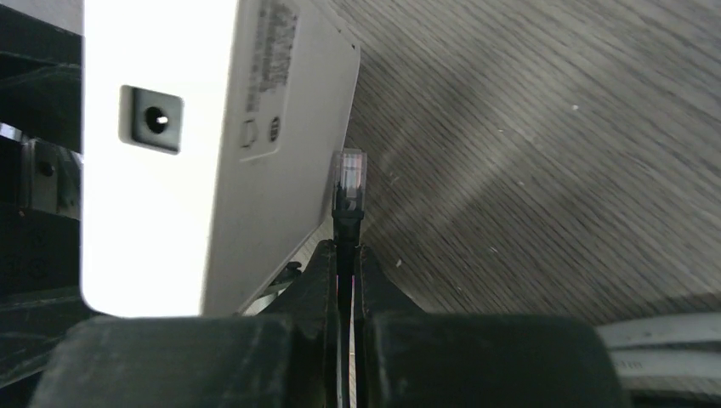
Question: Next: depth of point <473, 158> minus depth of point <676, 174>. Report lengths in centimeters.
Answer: About 2.9cm

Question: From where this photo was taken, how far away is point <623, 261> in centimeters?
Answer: About 10.1cm

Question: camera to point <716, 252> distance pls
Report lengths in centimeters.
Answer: About 9.0cm

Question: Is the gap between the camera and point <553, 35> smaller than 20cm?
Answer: Yes

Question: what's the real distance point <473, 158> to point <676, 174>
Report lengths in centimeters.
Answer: About 5.3cm

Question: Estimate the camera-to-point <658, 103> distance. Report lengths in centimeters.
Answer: About 9.4cm

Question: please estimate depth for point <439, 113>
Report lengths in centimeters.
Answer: About 12.7cm

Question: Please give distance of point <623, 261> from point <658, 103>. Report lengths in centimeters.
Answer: About 4.3cm

